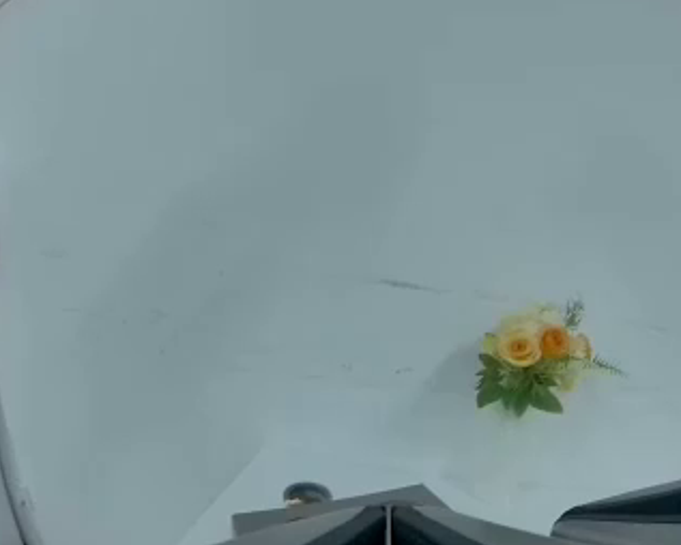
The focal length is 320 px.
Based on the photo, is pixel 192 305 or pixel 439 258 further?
pixel 192 305

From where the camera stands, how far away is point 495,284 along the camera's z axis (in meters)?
0.452

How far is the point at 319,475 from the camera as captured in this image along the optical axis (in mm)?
425

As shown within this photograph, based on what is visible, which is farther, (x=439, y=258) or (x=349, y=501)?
(x=439, y=258)

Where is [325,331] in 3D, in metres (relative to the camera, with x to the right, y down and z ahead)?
(-0.024, 0.089, 0.492)

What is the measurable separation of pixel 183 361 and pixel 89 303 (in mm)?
260

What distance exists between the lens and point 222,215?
54.4 cm

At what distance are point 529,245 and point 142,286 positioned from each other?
653 mm

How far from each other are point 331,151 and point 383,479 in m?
0.519

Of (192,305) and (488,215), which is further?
(192,305)

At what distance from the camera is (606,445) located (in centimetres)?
38.3

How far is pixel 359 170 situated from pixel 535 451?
532mm

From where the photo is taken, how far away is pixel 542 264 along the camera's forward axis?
0.442m

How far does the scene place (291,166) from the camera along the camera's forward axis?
52.9 centimetres

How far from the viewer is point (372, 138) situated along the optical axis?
1.673 feet

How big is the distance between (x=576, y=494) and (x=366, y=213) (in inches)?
23.15

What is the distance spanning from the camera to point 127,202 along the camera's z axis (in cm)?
58.8

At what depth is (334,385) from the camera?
0.481 m

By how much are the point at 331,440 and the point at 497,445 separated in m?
0.270

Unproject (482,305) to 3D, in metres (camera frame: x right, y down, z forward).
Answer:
(0.209, 0.044, 0.452)

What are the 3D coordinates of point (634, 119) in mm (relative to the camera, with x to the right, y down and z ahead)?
(492, -306, 435)
